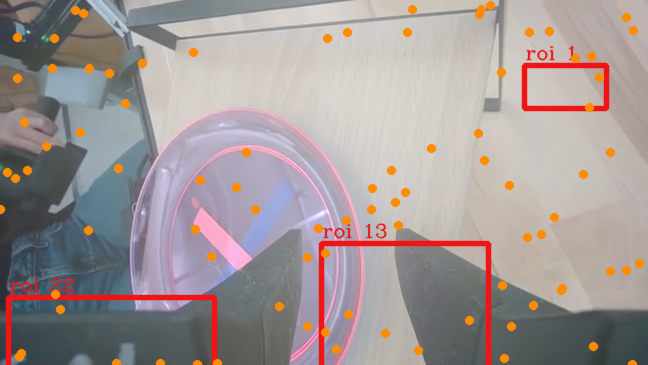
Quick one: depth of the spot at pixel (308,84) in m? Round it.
0.17 m
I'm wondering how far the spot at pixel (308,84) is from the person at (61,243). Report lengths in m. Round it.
0.69 m
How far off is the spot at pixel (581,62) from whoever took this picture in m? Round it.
0.24 m
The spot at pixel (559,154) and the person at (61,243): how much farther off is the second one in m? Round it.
0.39 m
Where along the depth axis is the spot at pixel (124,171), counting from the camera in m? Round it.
0.66 m
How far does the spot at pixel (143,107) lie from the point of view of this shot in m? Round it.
0.47 m
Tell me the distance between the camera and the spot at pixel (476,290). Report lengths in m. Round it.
0.07 m
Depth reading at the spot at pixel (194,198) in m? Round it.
0.19 m
